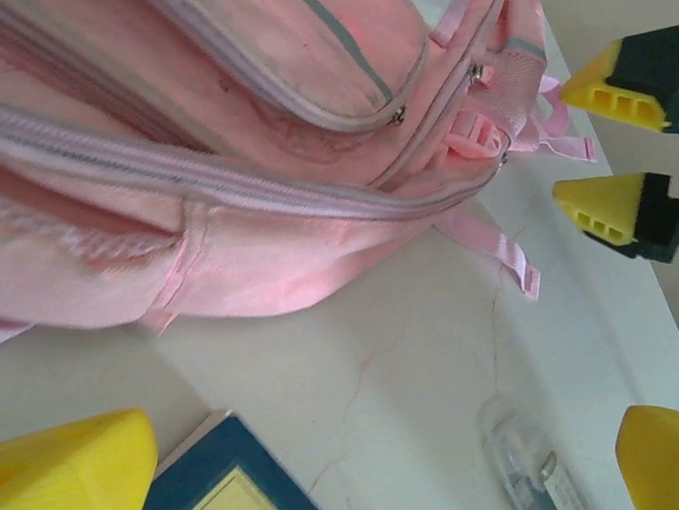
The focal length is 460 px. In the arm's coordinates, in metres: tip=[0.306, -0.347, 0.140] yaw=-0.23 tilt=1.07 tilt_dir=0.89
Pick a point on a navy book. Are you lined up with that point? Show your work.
Navy book: at (220, 490)
Spot straight below the gripper: (219, 448)
Error right in the picture ~ 0.003 m
Error up in the picture ~ -0.014 m
Picture right, in the arm's axes = (cos(yaw), sin(yaw)) = (cos(-0.23), sin(-0.23)) = (0.974, -0.228)
Picture up, in the arm's axes = (-sin(yaw), cos(yaw)) = (0.228, 0.974)
Move = error right * picture right + error up * picture up = 0.003 * (0.974, -0.228) + (-0.014) * (0.228, 0.974) = (0.000, -0.014) m
Target = tip + move = (0.306, -0.347) + (0.000, -0.014) = (0.306, -0.361) m
Length of the move = sqrt(0.000**2 + (-0.014)**2) = 0.014 m
Lined up (within 0.02 m)? 0.014 < 0.02, so yes
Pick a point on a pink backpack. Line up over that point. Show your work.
Pink backpack: at (224, 145)
Spot straight below the gripper: (219, 448)
Error right in the picture ~ -0.025 m
Error up in the picture ~ 0.099 m
Picture right, in the arm's axes = (cos(yaw), sin(yaw)) = (cos(-0.23), sin(-0.23)) = (0.974, -0.228)
Picture up, in the arm's axes = (-sin(yaw), cos(yaw)) = (0.228, 0.974)
Move = error right * picture right + error up * picture up = -0.025 * (0.974, -0.228) + 0.099 * (0.228, 0.974) = (-0.002, 0.102) m
Target = tip + move = (0.306, -0.347) + (-0.002, 0.102) = (0.304, -0.245) m
Length of the move = sqrt((-0.002)**2 + 0.102**2) = 0.102 m
Already lined up (within 0.02 m)? 0.102 >= 0.02, so no
